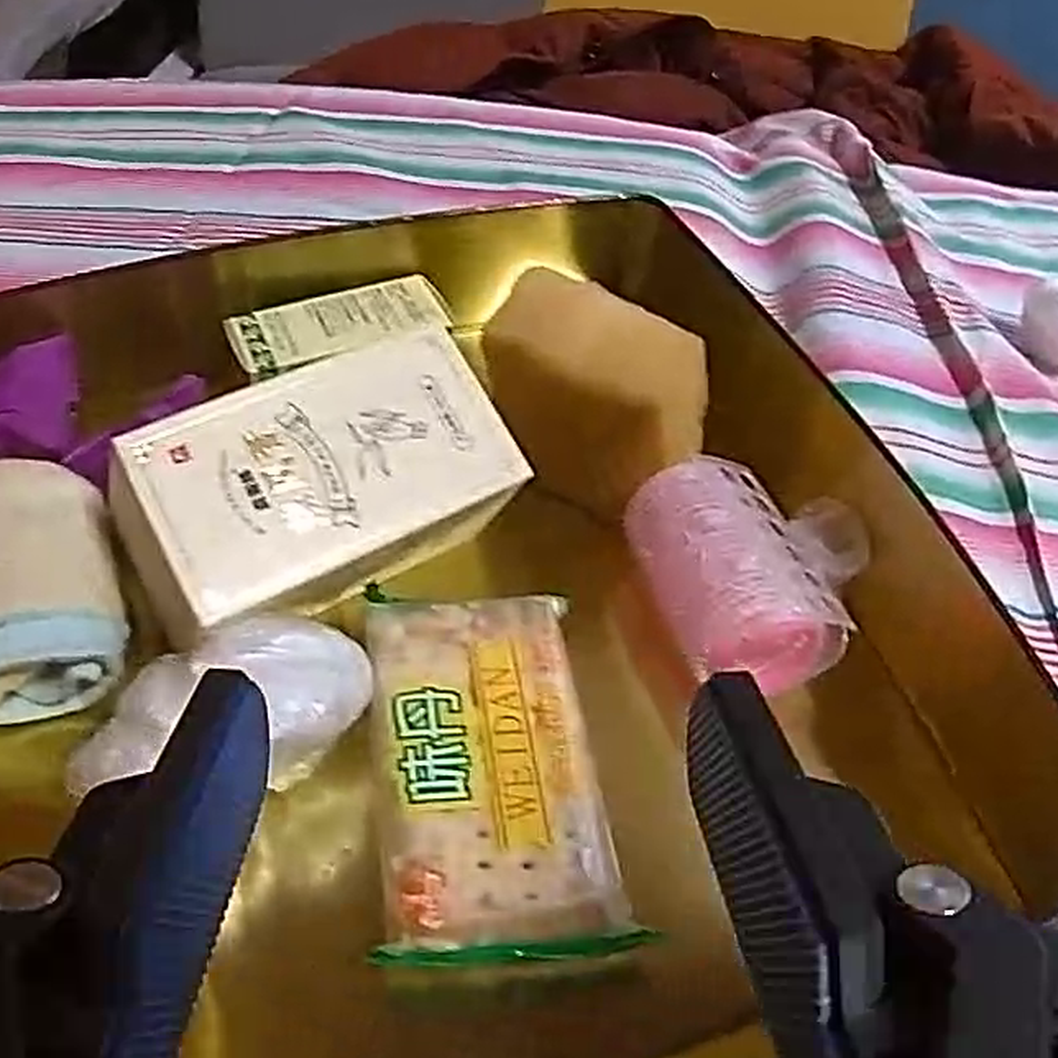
<question>To land on the pink roller, should the large tan sponge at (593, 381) move up or down on screen?</question>
<answer>down</answer>
<question>Is the large tan sponge under 200 millimetres wide? (yes/no)</question>
<answer>yes</answer>
